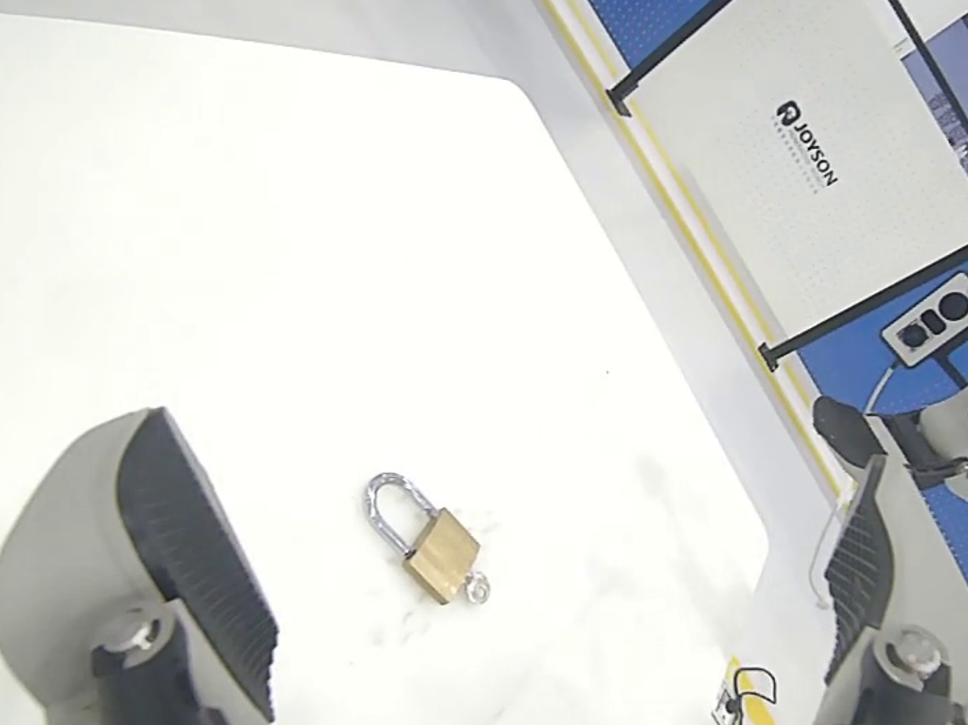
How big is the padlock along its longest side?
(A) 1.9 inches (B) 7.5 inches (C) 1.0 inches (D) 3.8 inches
(D)
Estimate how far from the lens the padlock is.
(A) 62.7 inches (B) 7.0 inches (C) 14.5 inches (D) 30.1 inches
(C)
